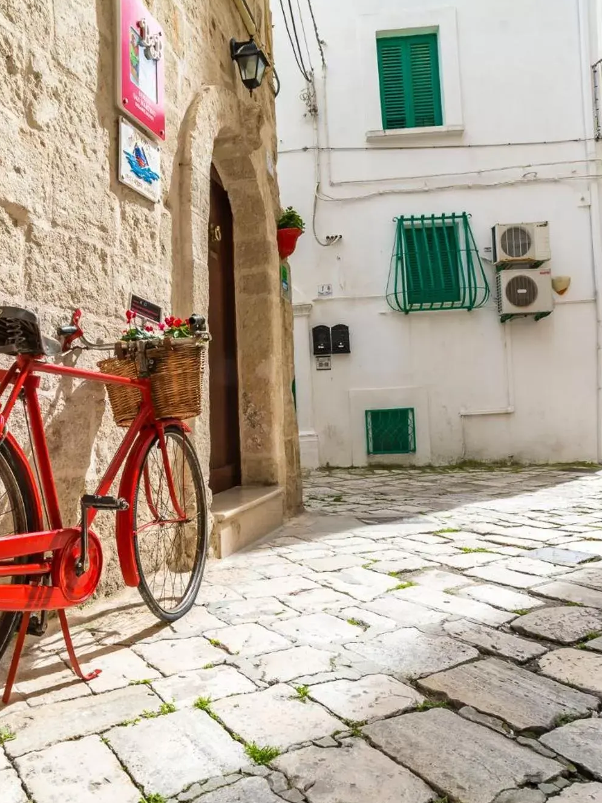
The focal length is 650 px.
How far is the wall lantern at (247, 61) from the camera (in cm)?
414.1
